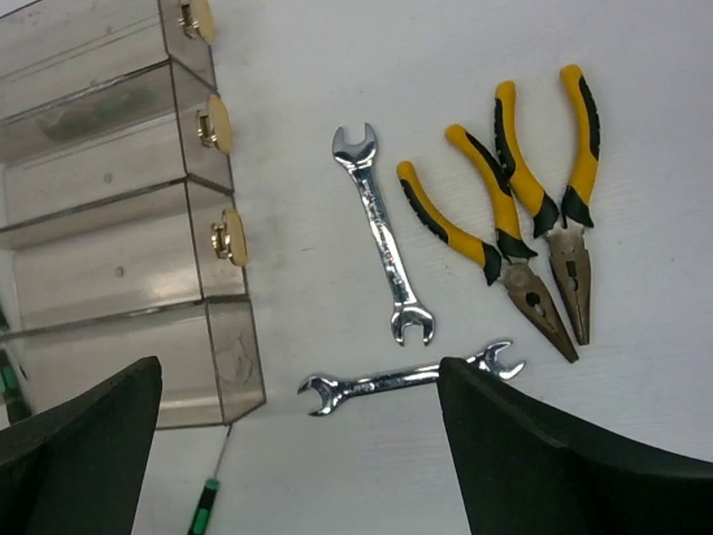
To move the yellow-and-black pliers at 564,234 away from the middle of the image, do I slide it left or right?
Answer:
right
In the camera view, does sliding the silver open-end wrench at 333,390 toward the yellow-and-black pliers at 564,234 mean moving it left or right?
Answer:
right
